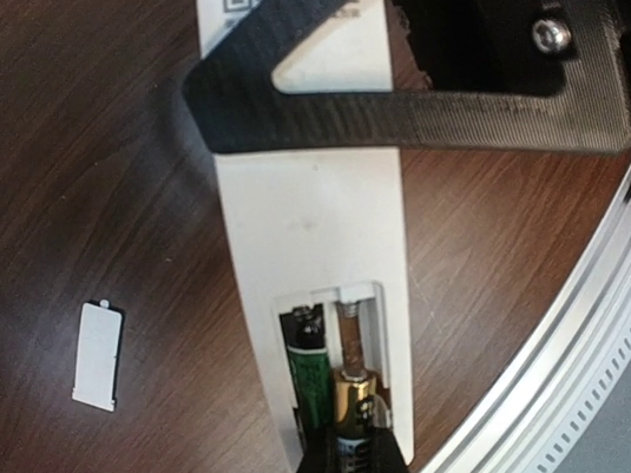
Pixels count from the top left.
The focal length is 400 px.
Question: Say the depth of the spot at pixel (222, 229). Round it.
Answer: 0.21 meters.

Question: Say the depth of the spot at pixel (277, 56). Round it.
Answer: 0.06 meters.

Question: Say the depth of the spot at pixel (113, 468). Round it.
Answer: 0.20 meters.

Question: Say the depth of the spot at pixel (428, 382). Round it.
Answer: 0.23 meters.

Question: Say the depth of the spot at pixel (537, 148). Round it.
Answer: 0.06 meters.

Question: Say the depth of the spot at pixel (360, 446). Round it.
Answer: 0.09 meters.

